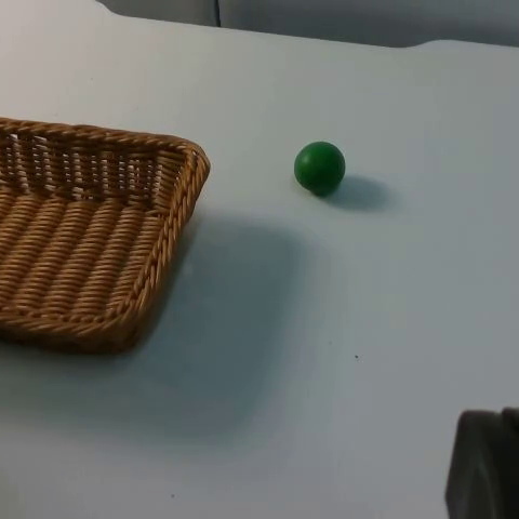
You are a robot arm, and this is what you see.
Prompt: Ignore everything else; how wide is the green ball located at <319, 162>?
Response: about 4.2 cm

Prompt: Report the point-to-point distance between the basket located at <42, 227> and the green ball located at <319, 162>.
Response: about 23.5 cm

